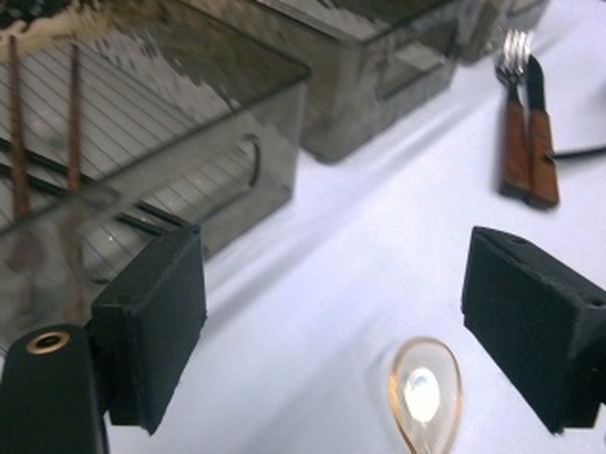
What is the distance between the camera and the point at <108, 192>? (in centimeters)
12.9 centimeters

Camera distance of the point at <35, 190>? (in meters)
0.220 meters

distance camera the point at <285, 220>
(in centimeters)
22.4 centimeters

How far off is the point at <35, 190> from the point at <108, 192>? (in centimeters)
12.4 centimeters

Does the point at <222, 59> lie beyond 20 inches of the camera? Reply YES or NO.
NO

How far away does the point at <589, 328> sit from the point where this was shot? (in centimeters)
6.6 centimeters

